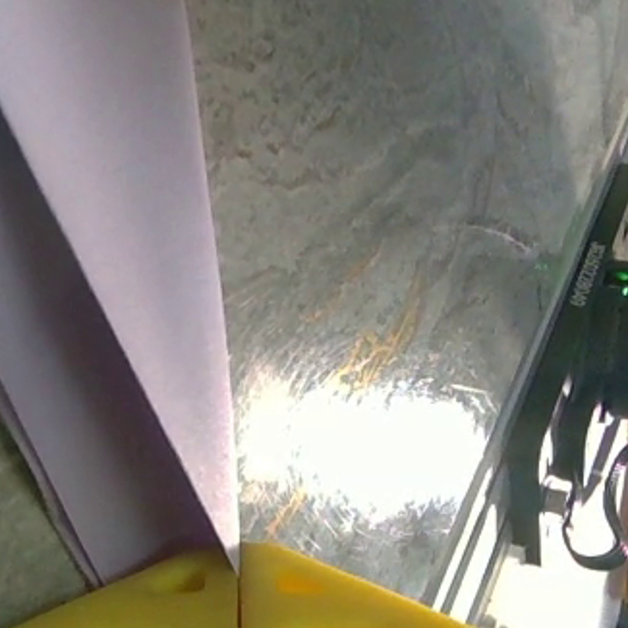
The horizontal and vertical correction to target the lilac paper at [80, 130] is 0.01 m to the left and 0.06 m up.
